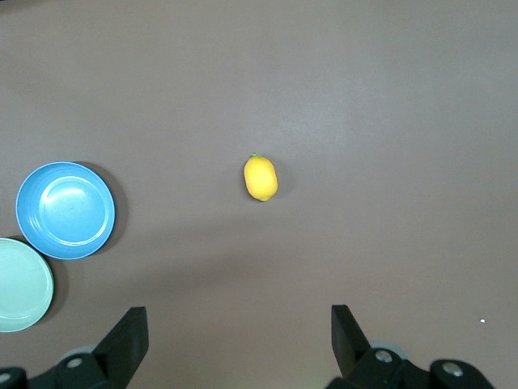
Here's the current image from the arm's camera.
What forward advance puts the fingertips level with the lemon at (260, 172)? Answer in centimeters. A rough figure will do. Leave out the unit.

42

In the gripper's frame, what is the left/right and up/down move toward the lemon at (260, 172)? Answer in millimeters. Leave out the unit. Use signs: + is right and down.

+13, -54

